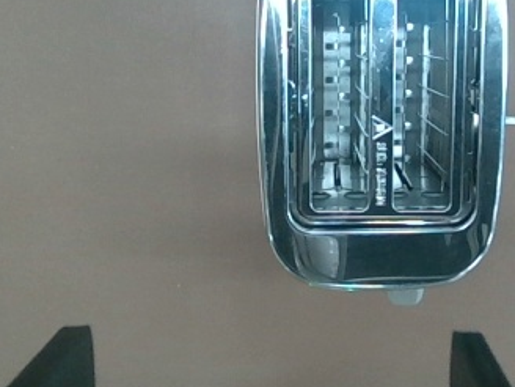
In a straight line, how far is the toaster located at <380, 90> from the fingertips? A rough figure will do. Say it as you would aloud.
Twenty-four centimetres
